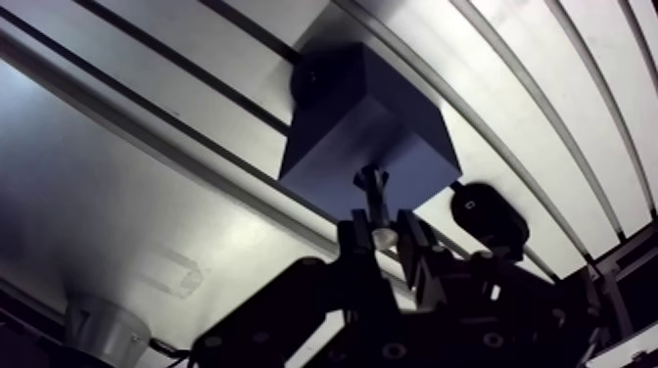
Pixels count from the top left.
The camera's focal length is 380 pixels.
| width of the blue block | 10.9 cm |
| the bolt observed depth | 18.7 cm |
